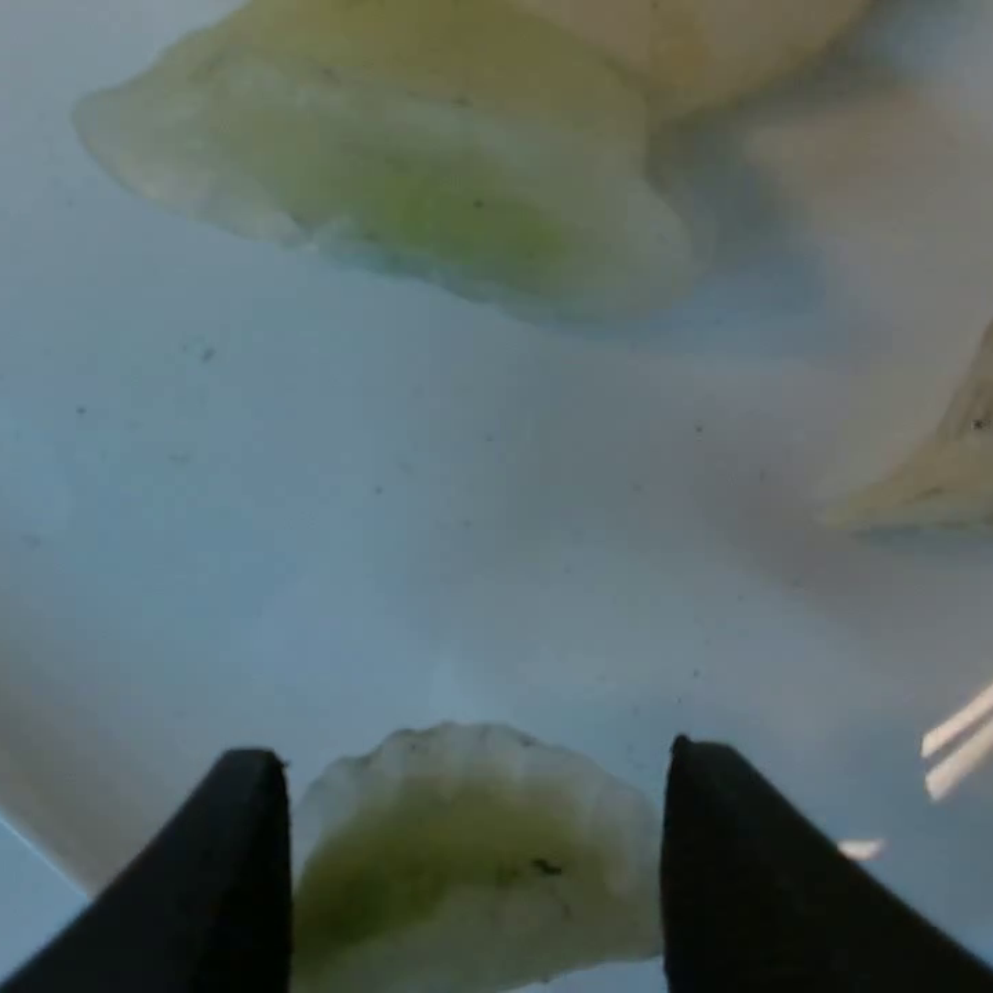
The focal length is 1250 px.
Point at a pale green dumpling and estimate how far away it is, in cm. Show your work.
Position in the image: (397, 133)
Edge pixels: (159, 60), (661, 196)
Span in pixels = √((661 − 159)² + (196 − 60)²) = 520 px
Real span ≈ 5.3 cm
Distance = focal length × real span ÷ span in pixels = 1250 × 5.3 ÷ 520 = 12.7 cm
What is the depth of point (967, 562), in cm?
13.7
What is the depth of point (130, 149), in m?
0.131
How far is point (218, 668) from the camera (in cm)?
16.7
